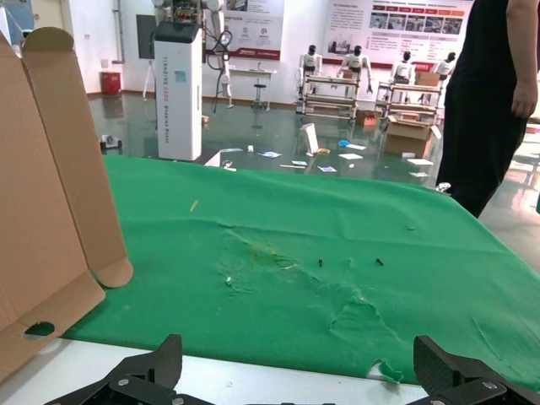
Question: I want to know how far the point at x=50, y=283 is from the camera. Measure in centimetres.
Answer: Around 34.6 centimetres.

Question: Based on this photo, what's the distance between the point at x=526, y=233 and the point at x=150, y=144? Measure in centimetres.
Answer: I get 379.8 centimetres.

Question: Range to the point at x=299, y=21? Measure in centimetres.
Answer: 559.4 centimetres, roughly.

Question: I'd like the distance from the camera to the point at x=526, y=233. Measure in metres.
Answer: Roughly 2.512 metres from the viewpoint.

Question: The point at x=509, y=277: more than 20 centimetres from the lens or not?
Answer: Yep

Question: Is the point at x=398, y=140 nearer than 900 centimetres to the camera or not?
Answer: Yep

